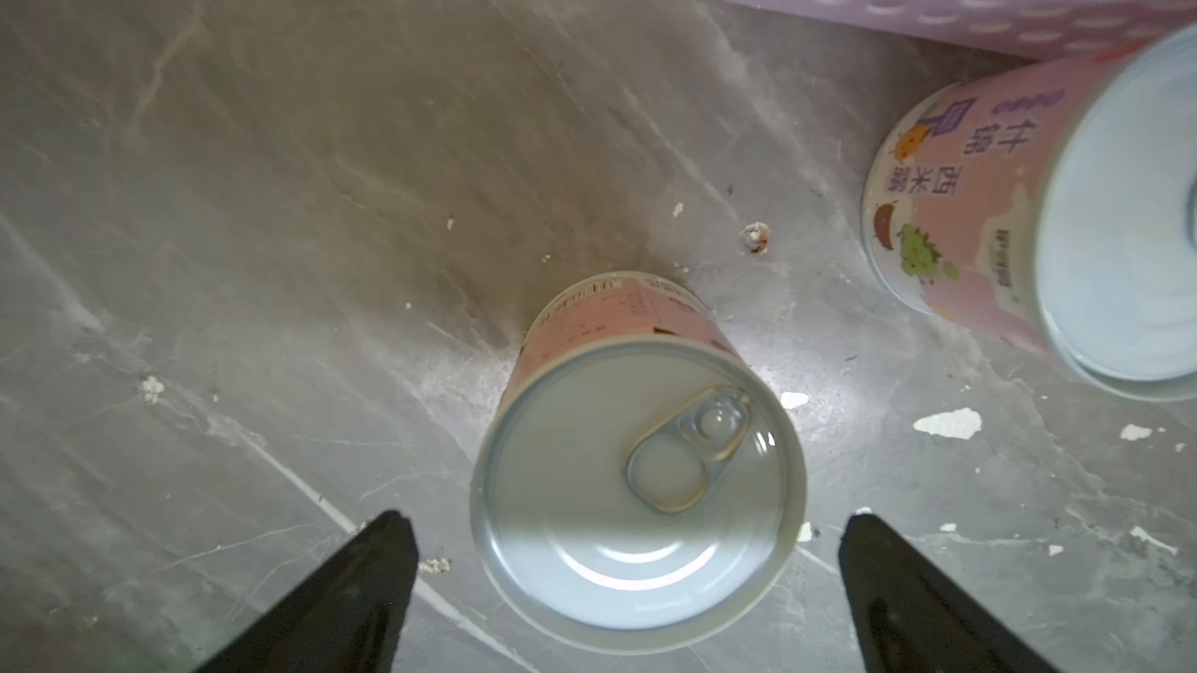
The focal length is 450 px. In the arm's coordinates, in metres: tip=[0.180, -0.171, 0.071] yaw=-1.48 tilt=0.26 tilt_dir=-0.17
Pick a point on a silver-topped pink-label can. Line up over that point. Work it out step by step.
Silver-topped pink-label can: at (639, 491)
Where the gripper would land: (618, 507)
Gap right in the picture ≈ 0.004 m
Gap up in the picture ≈ 0.005 m
Picture right, in the arm's axes = (cos(yaw), sin(yaw)) = (cos(-1.48), sin(-1.48)) = (0.091, -0.996)
Picture up, in the arm's axes = (-sin(yaw), cos(yaw)) = (0.996, 0.091)
Move = gap right · picture right + gap up · picture up = 0.004 · (0.091, -0.996) + 0.005 · (0.996, 0.091) = (0.005, -0.004) m
Goal = tip + move = (0.180, -0.171) + (0.005, -0.004) = (0.185, -0.175) m
Distance to move = √(0.005² + (-0.004)²) = 0.006 m
Lined up before the move (within 0.02 m)? 0.006 < 0.02, so yes
